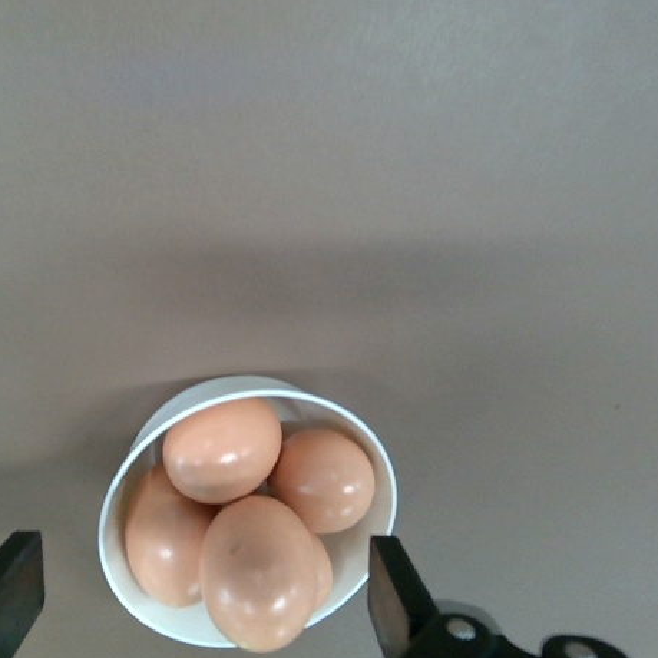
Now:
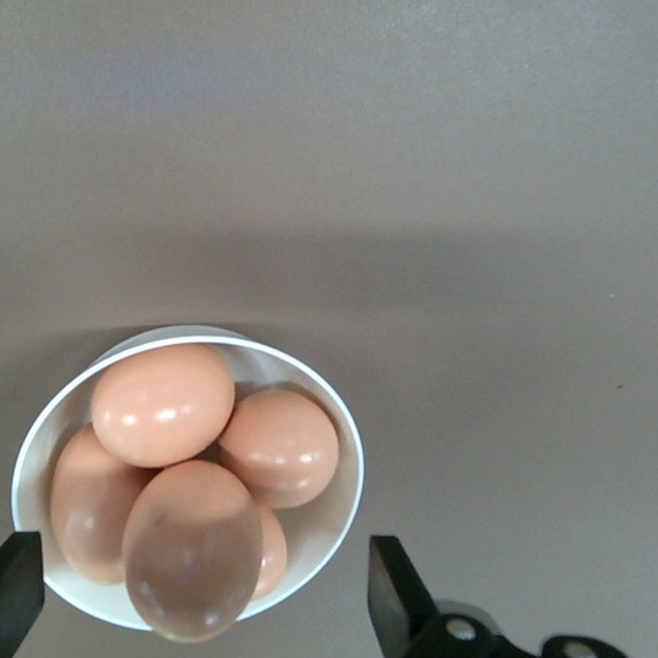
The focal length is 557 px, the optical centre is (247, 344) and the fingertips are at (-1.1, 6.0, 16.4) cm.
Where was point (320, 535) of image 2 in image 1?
[359, 553]
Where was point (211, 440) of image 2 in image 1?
[265, 477]
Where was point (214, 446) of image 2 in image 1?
[267, 481]
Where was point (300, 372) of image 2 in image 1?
[338, 413]
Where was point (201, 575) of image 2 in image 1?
[271, 595]
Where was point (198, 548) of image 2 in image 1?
[267, 572]
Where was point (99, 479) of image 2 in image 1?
[173, 517]
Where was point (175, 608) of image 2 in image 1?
[251, 625]
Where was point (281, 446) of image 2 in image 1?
[326, 479]
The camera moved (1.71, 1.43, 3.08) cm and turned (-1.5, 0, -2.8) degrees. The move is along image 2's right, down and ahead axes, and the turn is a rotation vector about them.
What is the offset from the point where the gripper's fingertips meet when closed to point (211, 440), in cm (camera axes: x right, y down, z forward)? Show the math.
Same point in image 1: (265, 477)
Lens distortion: small
With the camera's turn undone = (265, 477) rotated by (1.5, 0, 2.8) degrees = (259, 462)
Disparity in x = 259 − 211 = 48 px
Pixels from centre = 259 − 247 = 12 px
Depth = (focal length × move right − pixels from centre × move ahead) / disparity = (557 × 1.71 − 12 × 3.08) / 48 = (952.47 − 36.96) / 48 = 915.51 / 48 = 19.1 cm
Right of the camera = (x − centre x) × depth / focal length = (211 − 247) × 19.1 / 557 = -1.2 cm
Down from the camera = (y − centre y) × depth / focal length = (440 − 344) × 19.1 / 557 = 3.3 cm
From the fingertips = (right, down, depth) − fingertips = (-1.2, 3.3, 19.1) − (-1.1, 6.0, 16.4) = (-0.1, -2.7, 2.7) cm
Between the fingers? no
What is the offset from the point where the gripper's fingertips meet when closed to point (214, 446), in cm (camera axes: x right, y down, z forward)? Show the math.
Same point in image 1: (267, 481)
Lens distortion: small
With the camera's turn undone = (267, 481) rotated by (1.5, 0, 2.8) degrees = (261, 466)
Disparity in x = 261 − 214 = 47 px
Pixels from centre = 261 − 247 = 14 px
Depth = (focal length × move right − pixels from centre × move ahead) / disparity = (557 × 1.71 − 14 × 3.08) / 47 = (952.47 − 43.12) / 47 = 909.35 / 47 = 19.3 cm
Right of the camera = (x − centre x) × depth / focal length = (214 − 247) × 19.3 / 557 = -1.1 cm
Down from the camera = (y − centre y) × depth / focal length = (446 − 344) × 19.3 / 557 = 3.5 cm
From the fingertips = (right, down, depth) − fingertips = (-1.1, 3.5, 19.3) − (-1.1, 6.0, 16.4) = (0.0, -2.5, 2.9) cm
Between the fingers? no
